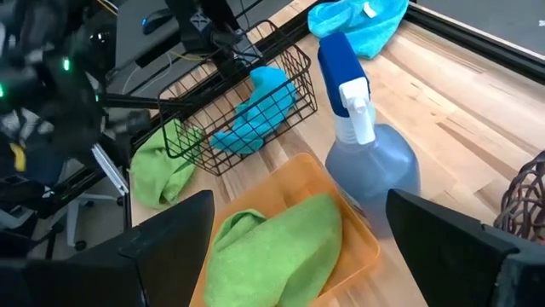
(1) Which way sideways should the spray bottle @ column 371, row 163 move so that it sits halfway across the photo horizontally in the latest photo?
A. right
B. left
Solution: B
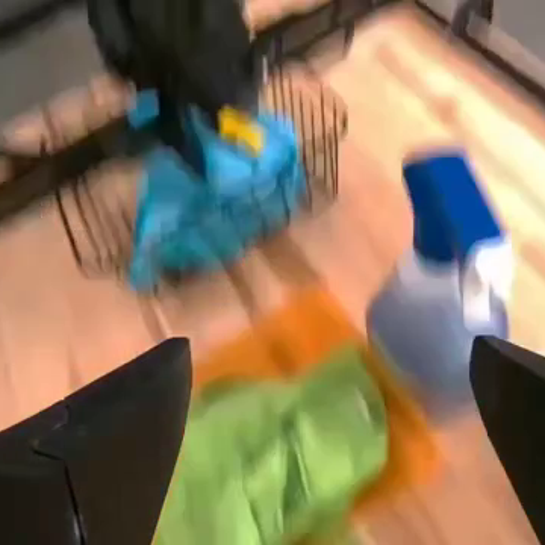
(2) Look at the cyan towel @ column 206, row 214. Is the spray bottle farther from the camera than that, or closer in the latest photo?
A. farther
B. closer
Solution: B
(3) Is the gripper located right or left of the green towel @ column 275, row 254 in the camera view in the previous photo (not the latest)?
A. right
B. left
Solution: A
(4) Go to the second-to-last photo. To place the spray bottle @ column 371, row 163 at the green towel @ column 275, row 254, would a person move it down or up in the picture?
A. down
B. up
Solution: A
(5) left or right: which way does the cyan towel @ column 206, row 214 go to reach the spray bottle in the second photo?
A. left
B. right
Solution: B
